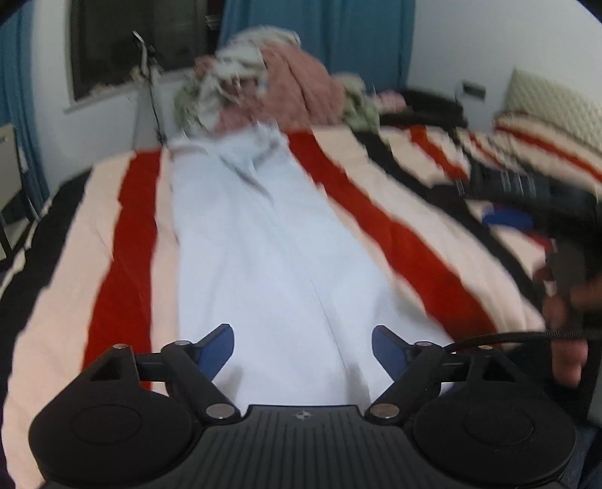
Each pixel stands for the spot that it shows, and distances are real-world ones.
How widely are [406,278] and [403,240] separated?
0.084 metres

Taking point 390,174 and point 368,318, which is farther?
point 390,174

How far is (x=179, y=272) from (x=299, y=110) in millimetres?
1085

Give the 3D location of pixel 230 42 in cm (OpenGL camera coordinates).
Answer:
(-39.9, 119.5, -113.8)

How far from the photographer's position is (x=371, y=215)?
440 mm

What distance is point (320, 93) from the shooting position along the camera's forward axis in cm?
115.8

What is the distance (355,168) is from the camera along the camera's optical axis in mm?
609

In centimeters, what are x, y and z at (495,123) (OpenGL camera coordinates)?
(100.2, 72.7, -107.6)

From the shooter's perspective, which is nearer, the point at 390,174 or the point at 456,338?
the point at 456,338

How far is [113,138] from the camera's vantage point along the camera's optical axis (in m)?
1.323

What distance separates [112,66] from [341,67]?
1534mm

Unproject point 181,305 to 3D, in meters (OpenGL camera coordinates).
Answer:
(-0.129, -0.045, -0.275)

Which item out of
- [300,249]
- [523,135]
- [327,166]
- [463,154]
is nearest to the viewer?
[300,249]

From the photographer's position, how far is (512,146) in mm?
930

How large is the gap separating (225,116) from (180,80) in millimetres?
542

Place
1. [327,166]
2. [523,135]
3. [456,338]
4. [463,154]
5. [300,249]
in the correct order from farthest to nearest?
[523,135] > [463,154] > [327,166] > [300,249] > [456,338]

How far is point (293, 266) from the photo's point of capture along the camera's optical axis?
1.028ft

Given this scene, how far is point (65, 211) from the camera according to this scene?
0.390 m

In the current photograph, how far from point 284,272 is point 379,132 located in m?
0.678

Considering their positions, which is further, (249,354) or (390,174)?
(390,174)

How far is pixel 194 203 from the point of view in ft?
1.389

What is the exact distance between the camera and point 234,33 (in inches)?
47.02

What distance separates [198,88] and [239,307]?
1.374 meters
